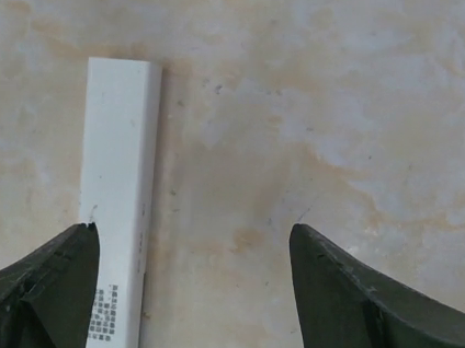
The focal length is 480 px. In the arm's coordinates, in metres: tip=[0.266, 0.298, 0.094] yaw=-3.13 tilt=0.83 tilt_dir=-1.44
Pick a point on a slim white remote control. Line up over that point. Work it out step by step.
Slim white remote control: pixel (123, 144)
Where the gripper would land: (213, 204)
Gap right in the image ≈ -0.038 m
Gap up in the image ≈ 0.028 m
Image right, in the arm's axes = (cos(yaw), sin(yaw)) = (cos(-3.13), sin(-3.13)) = (-1.000, -0.012)
Image up, in the arm's axes = (-sin(yaw), cos(yaw)) = (0.012, -1.000)
Move = gap right · image right + gap up · image up = -0.038 · (-1.000, -0.012) + 0.028 · (0.012, -1.000) = (0.038, -0.028) m
Goal = tip + move = (0.266, 0.298) + (0.038, -0.028) = (0.304, 0.270) m
Length of the move = √(0.038² + (-0.028)²) = 0.047 m
Lined up before the move (within 0.02 m)? 0.047 ≥ 0.02, so no
